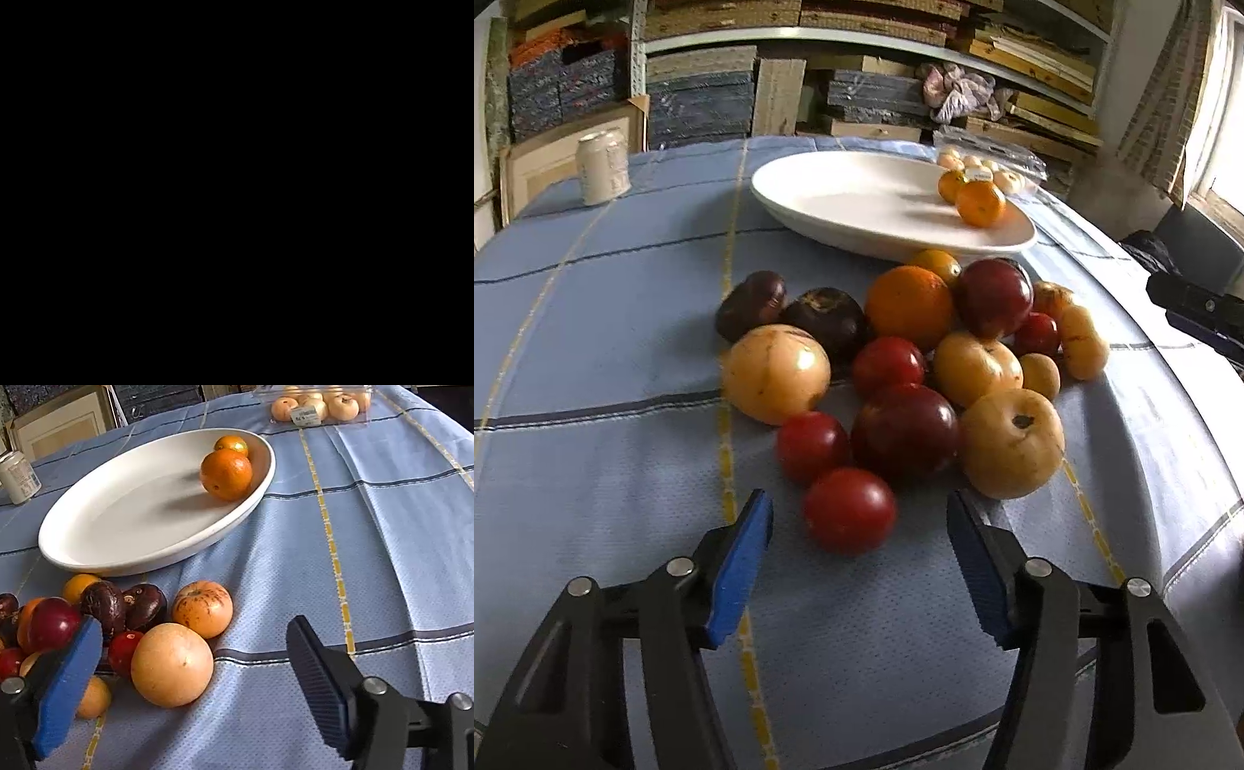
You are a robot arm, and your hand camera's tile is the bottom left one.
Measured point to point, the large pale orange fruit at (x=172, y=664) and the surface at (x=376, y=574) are 146 mm apart.
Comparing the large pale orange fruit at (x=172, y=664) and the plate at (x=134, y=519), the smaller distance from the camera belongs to the large pale orange fruit.
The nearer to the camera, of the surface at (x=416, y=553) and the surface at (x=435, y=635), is the surface at (x=435, y=635).
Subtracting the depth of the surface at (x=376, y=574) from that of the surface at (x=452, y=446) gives 76 mm.
